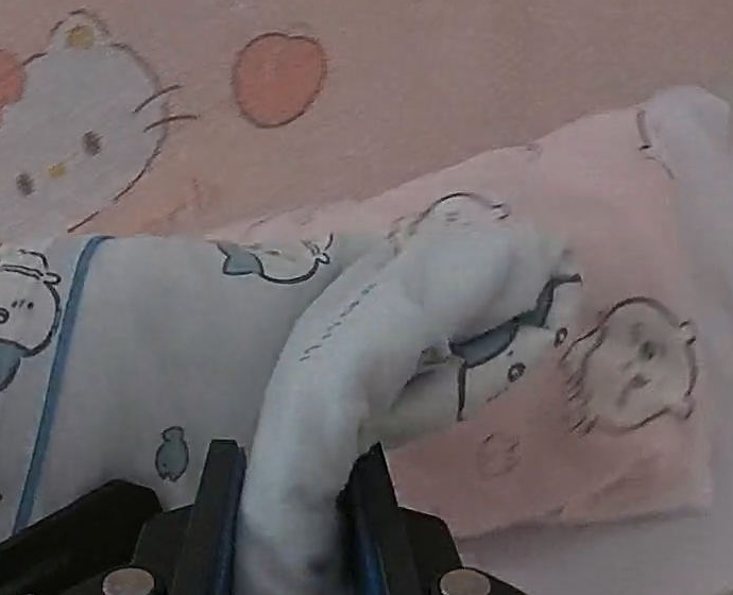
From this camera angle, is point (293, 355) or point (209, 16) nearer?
point (293, 355)

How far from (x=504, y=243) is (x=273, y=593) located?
7.3cm

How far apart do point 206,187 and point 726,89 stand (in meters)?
0.31

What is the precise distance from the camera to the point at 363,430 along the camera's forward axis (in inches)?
4.19

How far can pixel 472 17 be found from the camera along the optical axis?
1.204ft

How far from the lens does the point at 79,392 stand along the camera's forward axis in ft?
0.38

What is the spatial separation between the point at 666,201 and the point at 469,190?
55 millimetres

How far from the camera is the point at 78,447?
116 mm

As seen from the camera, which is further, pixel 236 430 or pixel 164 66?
pixel 164 66

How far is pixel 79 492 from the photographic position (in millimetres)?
115

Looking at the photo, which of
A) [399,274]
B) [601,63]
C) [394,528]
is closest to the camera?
[394,528]

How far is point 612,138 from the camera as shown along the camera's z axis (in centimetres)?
17.6

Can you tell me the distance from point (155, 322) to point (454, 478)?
0.251 feet

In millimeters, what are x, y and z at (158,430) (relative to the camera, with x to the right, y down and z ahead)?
(-41, 26, 122)

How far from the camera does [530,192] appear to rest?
0.562 ft

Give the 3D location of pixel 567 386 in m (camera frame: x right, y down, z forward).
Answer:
(0.048, 0.021, 0.150)

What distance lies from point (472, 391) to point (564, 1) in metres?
0.31

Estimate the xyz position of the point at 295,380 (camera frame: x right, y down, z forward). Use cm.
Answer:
(-1.2, 1.4, 10.8)

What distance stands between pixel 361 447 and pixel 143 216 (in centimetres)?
33.5

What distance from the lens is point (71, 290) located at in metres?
0.12

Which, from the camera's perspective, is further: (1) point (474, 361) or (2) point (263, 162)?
(2) point (263, 162)

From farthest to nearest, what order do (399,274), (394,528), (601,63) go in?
(601,63)
(399,274)
(394,528)

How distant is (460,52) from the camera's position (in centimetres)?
36.9
